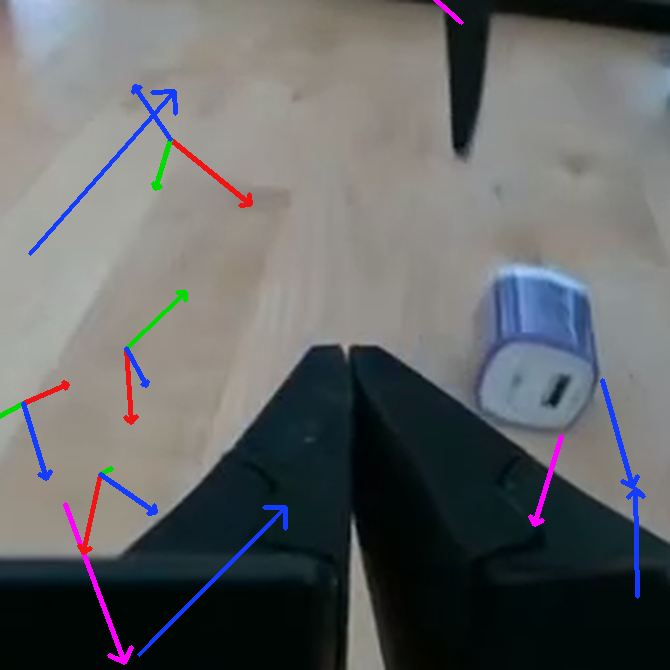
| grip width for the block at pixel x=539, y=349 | 2.9 cm |
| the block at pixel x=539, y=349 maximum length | 4.4 cm |
